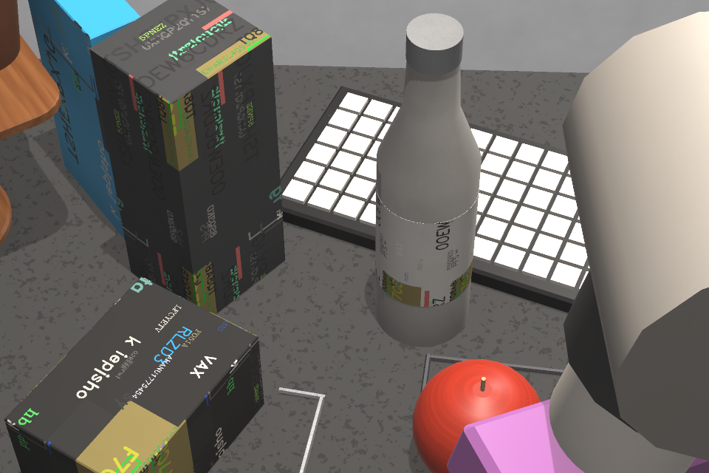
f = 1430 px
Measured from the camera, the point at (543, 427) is 57.5 cm away.
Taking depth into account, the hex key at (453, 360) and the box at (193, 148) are 21.5 cm apart.
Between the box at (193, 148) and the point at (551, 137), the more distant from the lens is the point at (551, 137).
